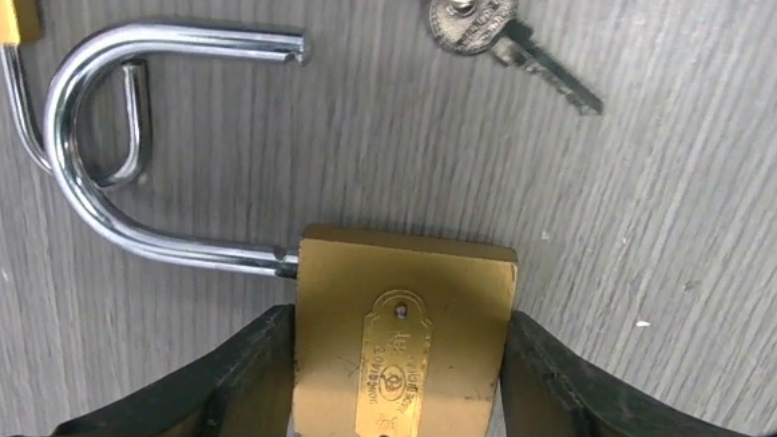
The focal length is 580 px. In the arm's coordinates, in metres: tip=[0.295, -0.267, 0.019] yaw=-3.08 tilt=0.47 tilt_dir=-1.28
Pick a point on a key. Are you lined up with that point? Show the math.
Key: at (478, 26)
Spot straight below the gripper: (392, 319)
Gap right in the picture: about 0.018 m
Gap up in the picture: about 0.071 m
Picture right, in the arm's axes = (cos(yaw), sin(yaw)) = (cos(-3.08), sin(-3.08)) = (-0.998, -0.062)
Picture up, in the arm's axes = (-sin(yaw), cos(yaw)) = (0.062, -0.998)
Move = gap right * picture right + gap up * picture up = 0.018 * (-0.998, -0.062) + 0.071 * (0.062, -0.998) = (-0.014, -0.072) m
Goal = tip + move = (0.295, -0.267) + (-0.014, -0.072) = (0.281, -0.339) m
Distance to move = sqrt((-0.014)^2 + (-0.072)^2) = 0.073 m
Lined up (within 0.02 m)? 0.073 >= 0.02, so no
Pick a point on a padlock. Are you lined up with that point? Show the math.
Padlock: at (403, 306)
Spot straight below the gripper: (392, 319)
Gap right in the picture: about 0.005 m
Gap up in the picture: about 0.012 m
Picture right, in the arm's axes = (cos(yaw), sin(yaw)) = (cos(-3.08), sin(-3.08)) = (-0.998, -0.062)
Picture up, in the arm's axes = (-sin(yaw), cos(yaw)) = (0.062, -0.998)
Move = gap right * picture right + gap up * picture up = 0.005 * (-0.998, -0.062) + 0.012 * (0.062, -0.998) = (-0.004, -0.012) m
Goal = tip + move = (0.295, -0.267) + (-0.004, -0.012) = (0.291, -0.279) m
Distance to move = sqrt((-0.004)^2 + (-0.012)^2) = 0.013 m
Lined up (within 0.02 m)? 0.013 < 0.02, so yes
